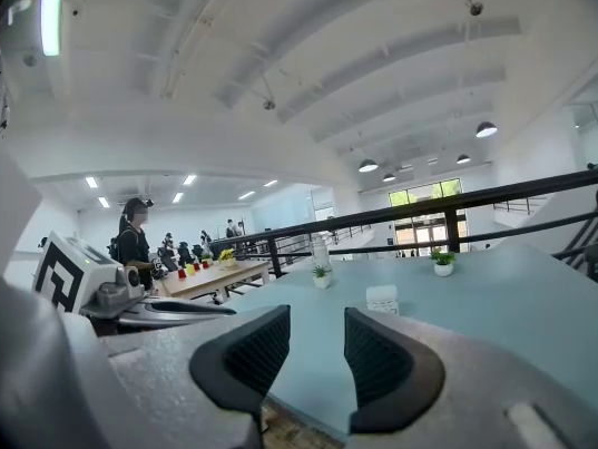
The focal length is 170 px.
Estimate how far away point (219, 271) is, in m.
1.298
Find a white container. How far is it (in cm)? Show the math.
Position in the image: (382, 300)
Edges: (365, 301), (398, 298)
Size in pixels = sqrt((398 - 365)^2 + (301 - 298)^2) = 33 px
Physical size ≈ 7.3 cm
Depth = focal length * physical size / size in pixels = 170 * 7.3 / 33 = 37.6 cm
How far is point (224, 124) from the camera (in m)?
2.908
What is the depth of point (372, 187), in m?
6.551
